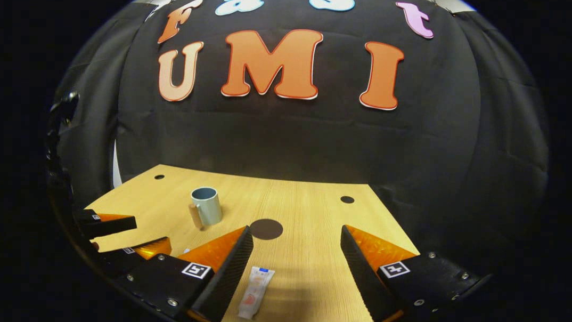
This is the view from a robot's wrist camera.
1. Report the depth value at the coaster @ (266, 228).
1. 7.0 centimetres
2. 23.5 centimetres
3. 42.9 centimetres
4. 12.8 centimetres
3.
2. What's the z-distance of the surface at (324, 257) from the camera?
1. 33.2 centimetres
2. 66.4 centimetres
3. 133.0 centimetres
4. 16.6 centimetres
1.
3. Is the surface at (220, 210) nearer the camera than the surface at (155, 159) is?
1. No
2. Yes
2.
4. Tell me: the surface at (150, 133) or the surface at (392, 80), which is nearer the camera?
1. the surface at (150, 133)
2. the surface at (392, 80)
2.
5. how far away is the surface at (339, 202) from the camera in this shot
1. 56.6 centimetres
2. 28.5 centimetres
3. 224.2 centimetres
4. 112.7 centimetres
1.
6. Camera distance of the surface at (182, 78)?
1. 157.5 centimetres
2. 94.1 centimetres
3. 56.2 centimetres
3.
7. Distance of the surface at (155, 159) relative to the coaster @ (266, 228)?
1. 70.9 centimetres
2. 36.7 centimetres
1.
